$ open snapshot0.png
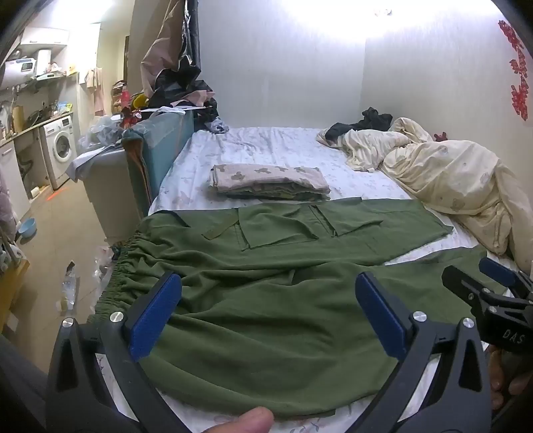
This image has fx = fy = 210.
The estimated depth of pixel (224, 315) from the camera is 0.257m.
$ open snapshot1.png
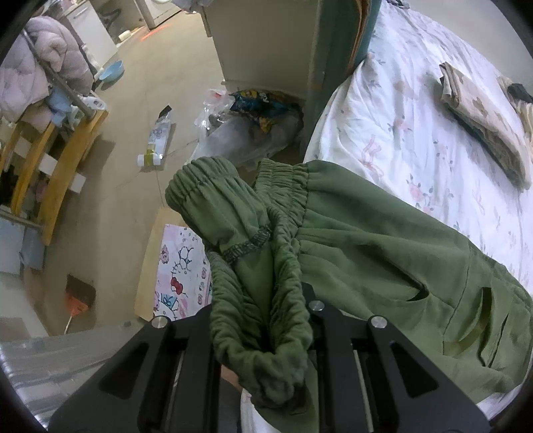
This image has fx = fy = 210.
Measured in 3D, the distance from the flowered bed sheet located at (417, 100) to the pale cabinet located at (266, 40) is 0.434m.
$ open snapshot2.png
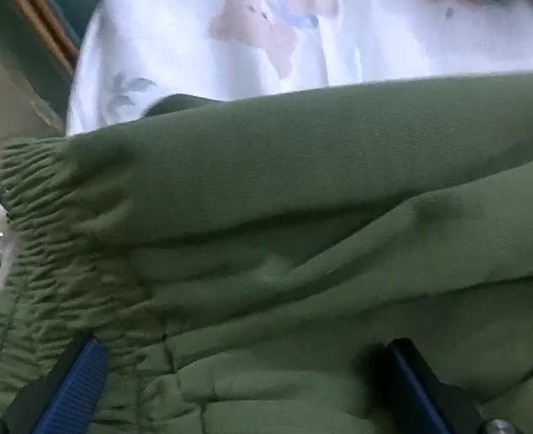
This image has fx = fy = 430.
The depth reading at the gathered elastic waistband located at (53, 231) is 0.113m.
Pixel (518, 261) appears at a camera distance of 0.099m.
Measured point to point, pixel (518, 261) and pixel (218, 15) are 0.141m apart.
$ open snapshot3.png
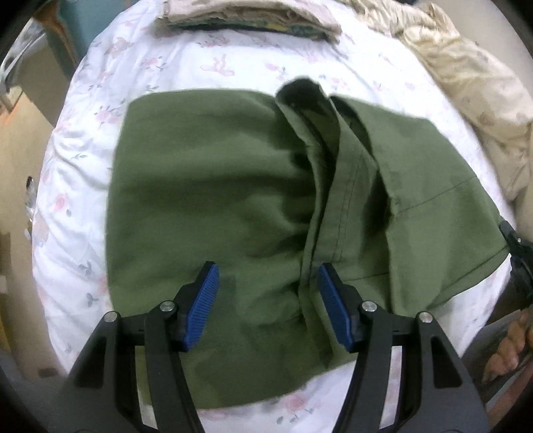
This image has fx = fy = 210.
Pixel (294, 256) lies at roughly 0.133m from the camera.
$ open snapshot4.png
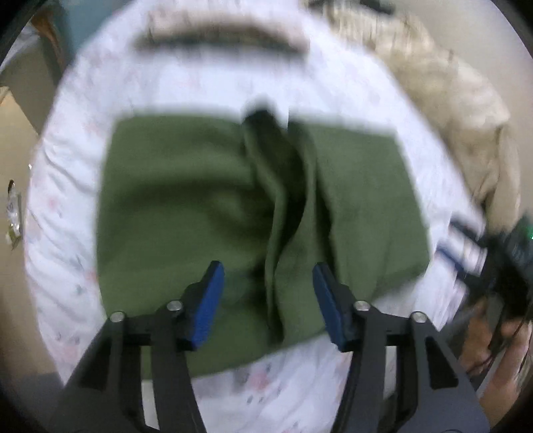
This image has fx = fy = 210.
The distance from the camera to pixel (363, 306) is 0.072m.
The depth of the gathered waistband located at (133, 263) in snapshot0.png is 0.318m.
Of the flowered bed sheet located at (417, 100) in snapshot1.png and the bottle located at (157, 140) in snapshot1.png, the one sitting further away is the bottle.
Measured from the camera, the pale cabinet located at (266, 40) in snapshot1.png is 0.423m away.
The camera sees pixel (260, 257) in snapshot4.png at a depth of 0.170m.
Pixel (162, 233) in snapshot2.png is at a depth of 0.106m.
